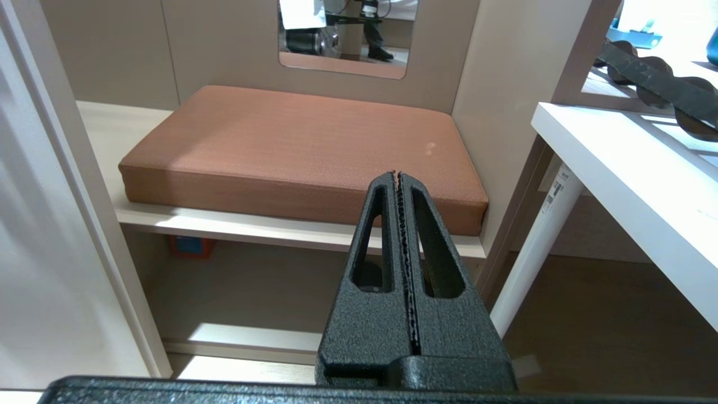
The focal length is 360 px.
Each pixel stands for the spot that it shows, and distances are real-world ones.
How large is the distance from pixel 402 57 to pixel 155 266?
861 millimetres

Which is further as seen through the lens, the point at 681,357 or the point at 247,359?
the point at 681,357

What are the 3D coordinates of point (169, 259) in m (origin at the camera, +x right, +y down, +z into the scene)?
(-0.544, 0.153, 1.018)

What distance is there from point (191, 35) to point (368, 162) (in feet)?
1.958

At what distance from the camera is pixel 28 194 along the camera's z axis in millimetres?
498

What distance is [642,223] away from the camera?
30.5cm

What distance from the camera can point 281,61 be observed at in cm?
95.2

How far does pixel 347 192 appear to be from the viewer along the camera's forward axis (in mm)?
659

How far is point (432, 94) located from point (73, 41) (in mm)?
954

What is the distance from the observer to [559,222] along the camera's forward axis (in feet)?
1.713

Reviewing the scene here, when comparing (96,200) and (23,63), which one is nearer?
(23,63)

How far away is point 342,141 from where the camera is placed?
30.94 inches

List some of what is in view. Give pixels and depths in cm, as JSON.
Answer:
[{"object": "brown bench cushion", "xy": [291, 139], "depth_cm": 76.4}]

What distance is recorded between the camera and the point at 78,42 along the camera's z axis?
919 millimetres

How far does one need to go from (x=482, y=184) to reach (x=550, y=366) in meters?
0.609

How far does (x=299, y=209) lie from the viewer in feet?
2.238

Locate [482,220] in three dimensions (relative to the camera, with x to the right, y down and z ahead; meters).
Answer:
(0.235, 0.029, 0.698)

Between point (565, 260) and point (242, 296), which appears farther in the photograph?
point (565, 260)
